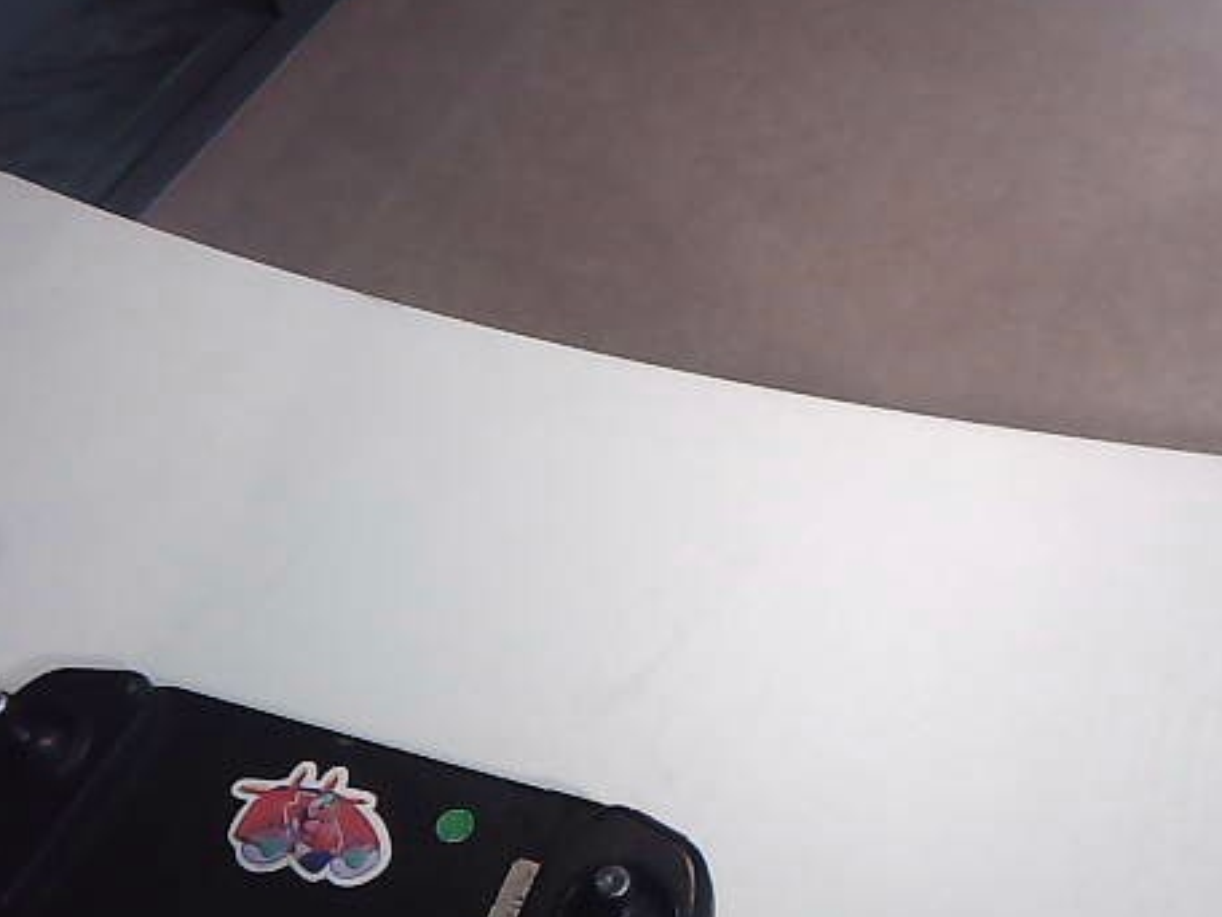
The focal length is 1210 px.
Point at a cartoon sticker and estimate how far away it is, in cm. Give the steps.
Location: (312, 824)
Edges: (238, 809), (386, 834)
Size in the image = √((386 - 238)² + (834 - 809)²) = 150 px
True size ≈ 4.2 cm
Depth = focal length · true size / size in the image = 1210 · 4.2 / 150 = 33.9 cm
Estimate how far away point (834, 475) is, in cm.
40.4
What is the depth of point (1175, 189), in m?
1.50
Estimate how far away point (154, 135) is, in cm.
177.6
